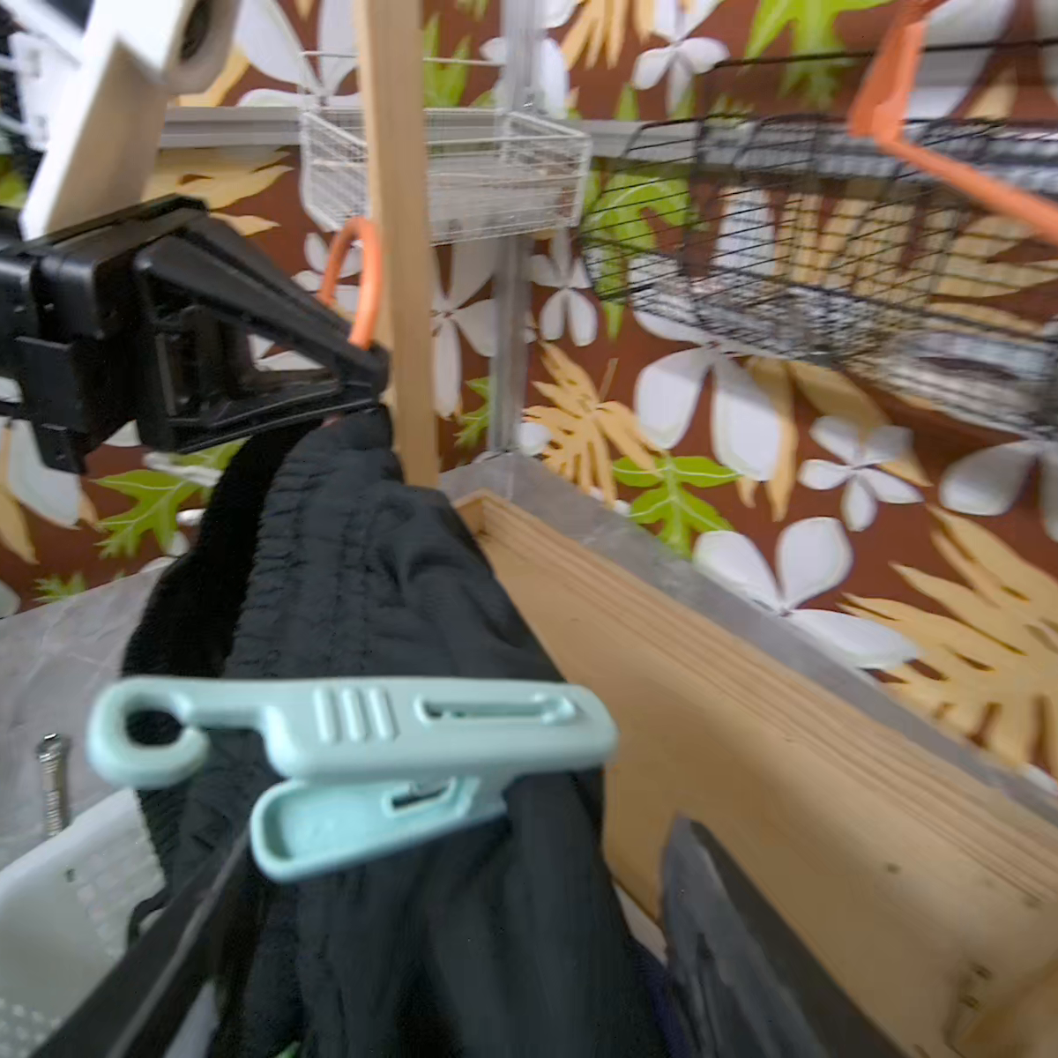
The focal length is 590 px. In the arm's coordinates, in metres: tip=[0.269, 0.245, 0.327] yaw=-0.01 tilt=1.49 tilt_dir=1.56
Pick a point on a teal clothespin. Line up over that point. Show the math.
Teal clothespin: pixel (400, 758)
Going straight down, the gripper lands: below the image
Offset right in the image ≈ -0.012 m
Offset up in the image ≈ 0.005 m
Image right, in the arm's axes = (cos(yaw), sin(yaw)) = (cos(-0.01), sin(-0.01)) = (1.000, -0.010)
Image up, in the arm's axes = (-sin(yaw), cos(yaw)) = (0.010, 1.000)
Move = offset right × image right + offset up × image up = -0.012 × (1.000, -0.010) + 0.005 × (0.010, 1.000) = (-0.012, 0.005) m
Goal = tip + move = (0.269, 0.245) + (-0.012, 0.005) = (0.257, 0.250) m
Distance to move = √((-0.012)² + 0.005²) = 0.013 m
Lined up to begin with (within 0.02 m)? 0.013 < 0.02, so yes
